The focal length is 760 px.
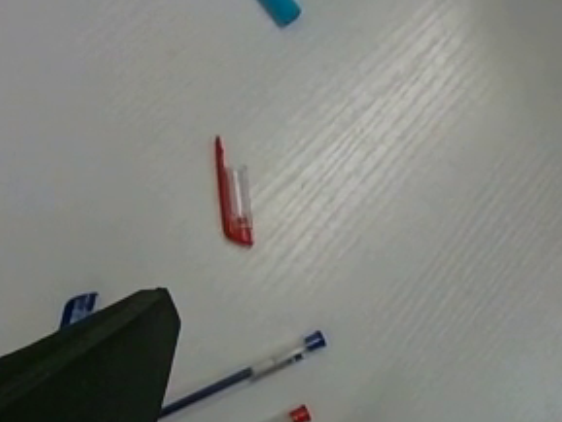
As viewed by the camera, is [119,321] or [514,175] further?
[514,175]

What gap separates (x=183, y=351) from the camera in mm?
342

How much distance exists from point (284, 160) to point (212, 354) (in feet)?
0.303

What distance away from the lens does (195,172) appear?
0.353 meters

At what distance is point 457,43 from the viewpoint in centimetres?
36.8

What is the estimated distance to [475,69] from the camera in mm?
367

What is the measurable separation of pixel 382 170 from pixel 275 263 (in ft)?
0.217

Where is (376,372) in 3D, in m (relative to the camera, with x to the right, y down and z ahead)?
(0.043, 0.073, 0.344)

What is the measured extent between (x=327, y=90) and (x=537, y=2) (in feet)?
0.392

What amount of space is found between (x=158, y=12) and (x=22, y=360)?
272 mm

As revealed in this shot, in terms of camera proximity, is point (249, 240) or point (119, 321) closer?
point (119, 321)

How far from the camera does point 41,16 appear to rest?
0.358m

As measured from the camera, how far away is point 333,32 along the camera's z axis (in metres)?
0.365

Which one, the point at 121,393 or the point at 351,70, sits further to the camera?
the point at 351,70

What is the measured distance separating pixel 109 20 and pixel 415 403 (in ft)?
0.725

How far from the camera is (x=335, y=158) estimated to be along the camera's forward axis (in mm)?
357

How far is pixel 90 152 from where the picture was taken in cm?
35.1

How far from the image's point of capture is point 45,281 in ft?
1.125

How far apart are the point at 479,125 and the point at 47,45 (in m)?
0.199

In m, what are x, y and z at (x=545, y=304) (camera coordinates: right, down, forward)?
(0.127, 0.045, 0.353)

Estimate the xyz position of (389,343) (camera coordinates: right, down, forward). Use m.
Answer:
(0.050, 0.061, 0.346)
